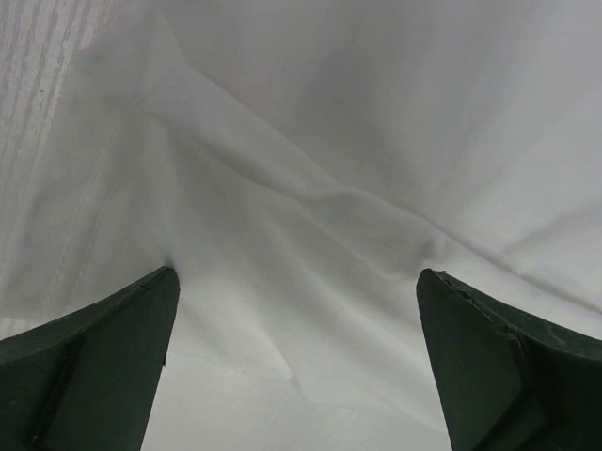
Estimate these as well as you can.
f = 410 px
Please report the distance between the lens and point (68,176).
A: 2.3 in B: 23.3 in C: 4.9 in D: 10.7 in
C
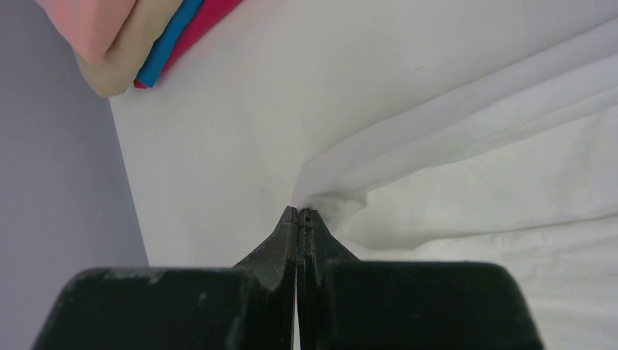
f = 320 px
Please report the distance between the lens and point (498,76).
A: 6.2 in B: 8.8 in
B
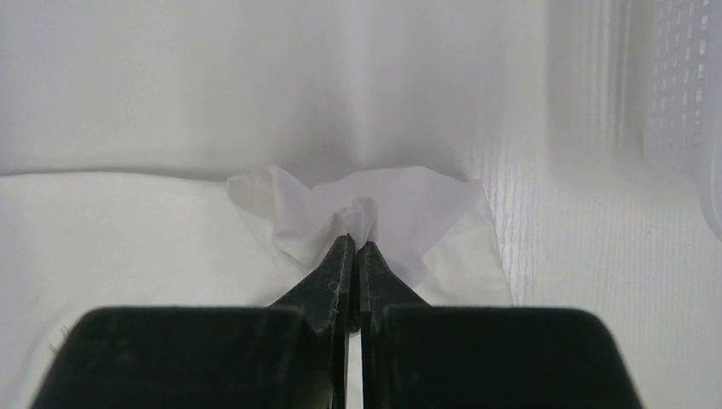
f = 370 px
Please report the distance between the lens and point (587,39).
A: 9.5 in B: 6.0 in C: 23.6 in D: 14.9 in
A
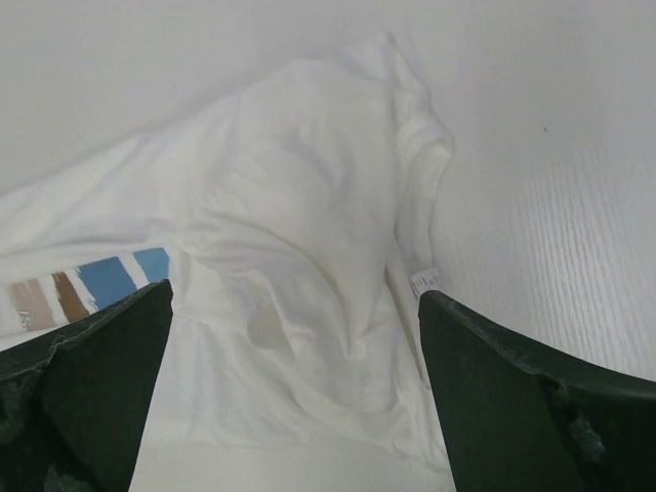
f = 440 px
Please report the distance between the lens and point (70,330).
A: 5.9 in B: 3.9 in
B
